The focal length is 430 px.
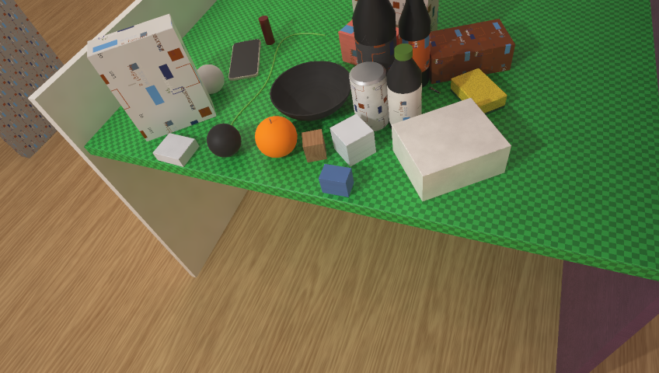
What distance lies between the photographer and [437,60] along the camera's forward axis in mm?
847

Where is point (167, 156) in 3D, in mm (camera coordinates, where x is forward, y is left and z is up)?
(851, 324, 60)

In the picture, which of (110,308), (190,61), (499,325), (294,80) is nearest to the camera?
(190,61)

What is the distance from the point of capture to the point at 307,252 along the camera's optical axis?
144.1 cm

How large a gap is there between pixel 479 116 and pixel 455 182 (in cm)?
12.1

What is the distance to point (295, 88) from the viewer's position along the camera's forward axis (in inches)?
36.66

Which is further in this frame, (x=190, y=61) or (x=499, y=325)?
(x=499, y=325)

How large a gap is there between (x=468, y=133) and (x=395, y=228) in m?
0.78

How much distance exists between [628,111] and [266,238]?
1.10 meters

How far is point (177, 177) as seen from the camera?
1263 millimetres

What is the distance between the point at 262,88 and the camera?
969 mm

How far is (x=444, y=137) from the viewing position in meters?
0.70

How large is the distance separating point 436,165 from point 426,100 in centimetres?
24.2

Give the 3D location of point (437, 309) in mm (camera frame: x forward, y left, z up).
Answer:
(1253, -316, -362)

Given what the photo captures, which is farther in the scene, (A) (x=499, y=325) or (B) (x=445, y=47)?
(A) (x=499, y=325)

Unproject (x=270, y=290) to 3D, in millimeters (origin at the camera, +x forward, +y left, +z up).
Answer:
(1377, 192, -335)

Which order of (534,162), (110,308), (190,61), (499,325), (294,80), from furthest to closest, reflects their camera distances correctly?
(110,308) > (499,325) > (294,80) > (190,61) > (534,162)

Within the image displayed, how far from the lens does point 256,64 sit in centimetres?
102.3

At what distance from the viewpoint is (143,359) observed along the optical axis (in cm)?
130.2

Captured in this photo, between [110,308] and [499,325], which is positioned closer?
[499,325]

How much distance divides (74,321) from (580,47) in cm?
164.7

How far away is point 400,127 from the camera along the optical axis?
0.73 meters

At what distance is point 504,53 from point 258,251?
993 mm
